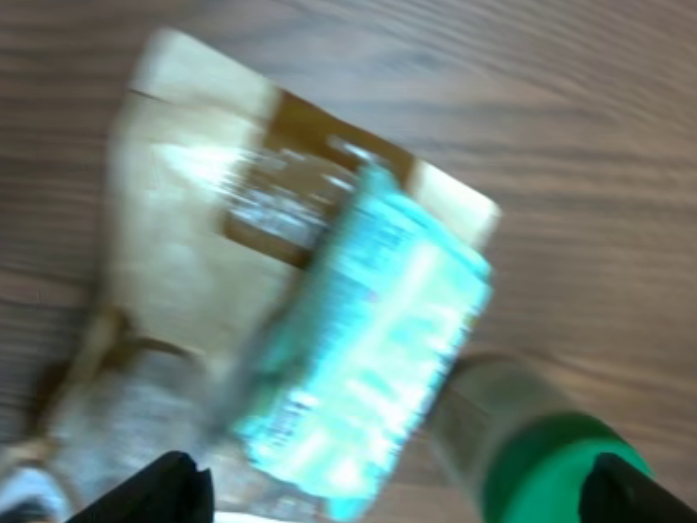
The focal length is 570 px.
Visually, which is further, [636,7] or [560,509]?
[636,7]

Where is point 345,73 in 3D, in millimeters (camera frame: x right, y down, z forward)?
(-1, -75, 233)

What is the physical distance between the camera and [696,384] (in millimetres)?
317

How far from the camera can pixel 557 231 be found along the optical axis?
10.71 inches

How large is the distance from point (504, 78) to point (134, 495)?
22.6 cm

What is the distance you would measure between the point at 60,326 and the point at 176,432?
65 millimetres

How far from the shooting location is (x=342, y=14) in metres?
0.23

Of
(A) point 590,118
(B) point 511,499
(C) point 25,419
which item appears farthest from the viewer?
(A) point 590,118

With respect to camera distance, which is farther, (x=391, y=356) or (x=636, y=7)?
(x=636, y=7)

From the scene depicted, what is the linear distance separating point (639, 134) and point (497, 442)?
163mm

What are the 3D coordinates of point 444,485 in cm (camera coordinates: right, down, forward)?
(5.1, 11.7, 29.4)

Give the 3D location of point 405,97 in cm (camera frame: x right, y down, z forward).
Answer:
(2.4, -6.8, 24.0)

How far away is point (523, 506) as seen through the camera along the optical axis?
20.0cm

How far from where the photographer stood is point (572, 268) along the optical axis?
279mm

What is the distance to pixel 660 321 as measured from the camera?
0.984 ft

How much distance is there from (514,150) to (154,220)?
0.16 m

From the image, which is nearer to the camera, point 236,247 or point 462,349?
point 236,247

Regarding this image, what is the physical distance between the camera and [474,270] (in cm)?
23.7

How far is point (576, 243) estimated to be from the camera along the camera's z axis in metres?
0.28

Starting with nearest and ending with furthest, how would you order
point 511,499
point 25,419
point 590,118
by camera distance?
point 511,499, point 25,419, point 590,118

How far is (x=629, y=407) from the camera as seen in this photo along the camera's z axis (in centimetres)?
31.0

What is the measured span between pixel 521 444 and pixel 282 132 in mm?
150

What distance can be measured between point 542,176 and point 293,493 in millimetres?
180
